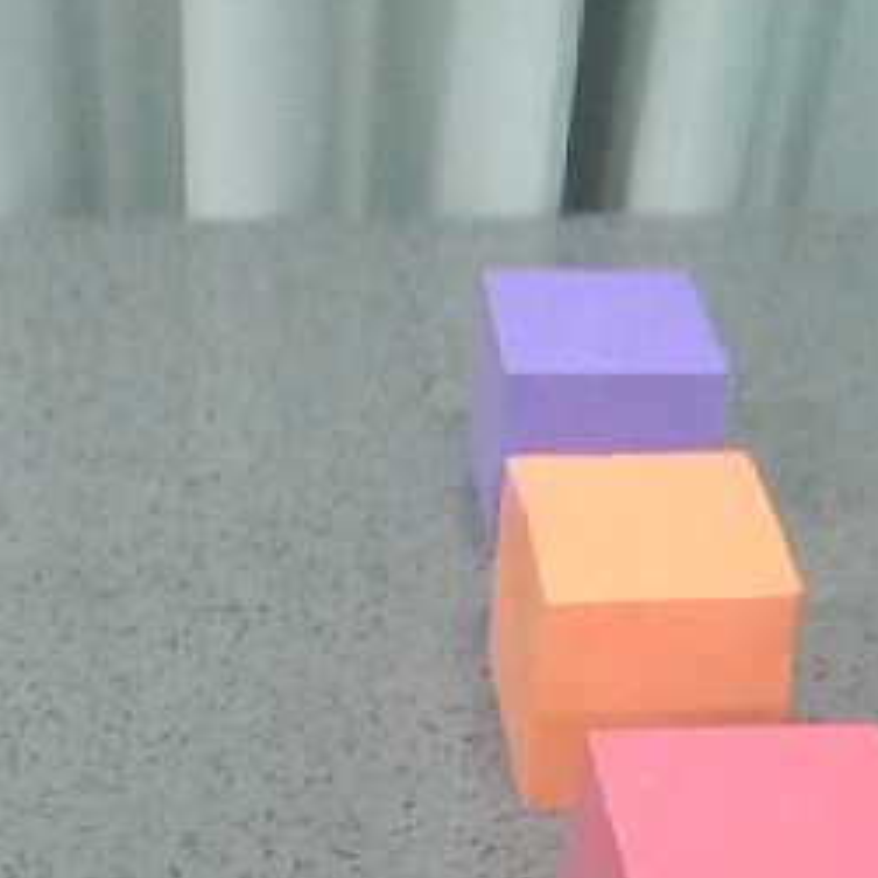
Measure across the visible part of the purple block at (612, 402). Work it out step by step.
Real size ≈ 7.0 cm
Edge pixels: (473, 402), (725, 402)
Size in the image = 725 − 473 = 252 px
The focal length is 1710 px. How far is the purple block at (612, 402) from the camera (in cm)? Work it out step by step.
Distance from the camera = focal length × real size ÷ size in the image = 1710 × 7.0 ÷ 252 = 47.5 cm
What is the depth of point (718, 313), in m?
0.614
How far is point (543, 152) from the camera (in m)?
0.662
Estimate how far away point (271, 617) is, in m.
0.463
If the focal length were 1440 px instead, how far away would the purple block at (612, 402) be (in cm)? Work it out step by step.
Distance from the camera = focal length × real size ÷ size in the image = 1440 × 7.0 ÷ 252 = 40.0 cm
